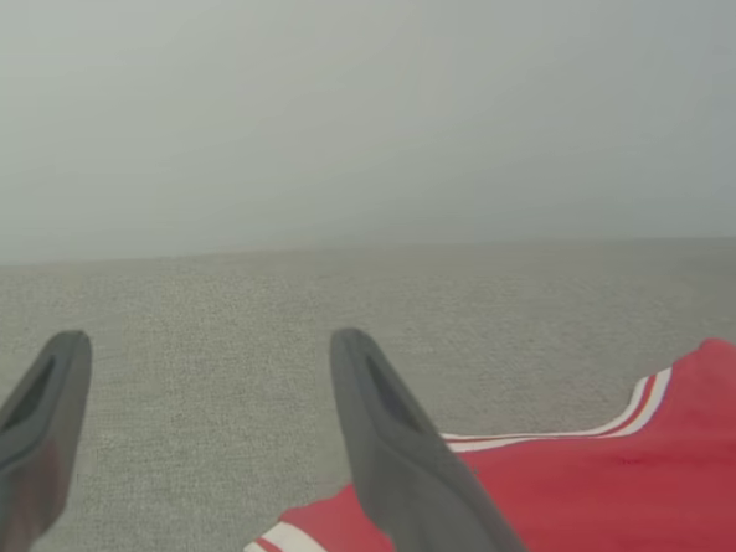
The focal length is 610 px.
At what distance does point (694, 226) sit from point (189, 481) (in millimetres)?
741

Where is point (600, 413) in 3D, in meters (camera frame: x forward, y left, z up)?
(0.311, -0.107, -0.066)

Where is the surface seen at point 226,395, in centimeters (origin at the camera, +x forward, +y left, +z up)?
(28.4, 6.7, -5.7)

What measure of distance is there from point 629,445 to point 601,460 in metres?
0.02

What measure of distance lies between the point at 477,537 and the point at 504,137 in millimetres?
634

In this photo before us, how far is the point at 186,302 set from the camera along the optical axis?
0.36 metres

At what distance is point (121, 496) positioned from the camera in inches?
8.74

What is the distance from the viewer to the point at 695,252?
0.52 metres

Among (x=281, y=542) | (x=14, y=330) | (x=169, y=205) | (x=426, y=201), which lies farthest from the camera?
(x=426, y=201)

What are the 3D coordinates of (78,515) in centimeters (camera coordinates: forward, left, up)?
(21.2, 11.0, -9.3)

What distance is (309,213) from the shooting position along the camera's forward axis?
2.106ft

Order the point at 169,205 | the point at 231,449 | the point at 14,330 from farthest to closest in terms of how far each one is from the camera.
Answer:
the point at 169,205 → the point at 14,330 → the point at 231,449

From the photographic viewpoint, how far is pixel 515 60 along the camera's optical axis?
0.63m

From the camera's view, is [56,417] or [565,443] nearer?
[56,417]

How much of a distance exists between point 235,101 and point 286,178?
0.09 m

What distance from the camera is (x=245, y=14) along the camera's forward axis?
53.0 cm

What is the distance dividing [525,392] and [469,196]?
400mm

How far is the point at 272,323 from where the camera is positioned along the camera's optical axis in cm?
34.7

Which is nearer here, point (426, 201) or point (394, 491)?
point (394, 491)

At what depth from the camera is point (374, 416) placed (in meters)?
0.09

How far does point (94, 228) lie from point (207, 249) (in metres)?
0.12

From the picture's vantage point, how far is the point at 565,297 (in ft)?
1.36

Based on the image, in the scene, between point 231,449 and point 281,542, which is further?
point 231,449
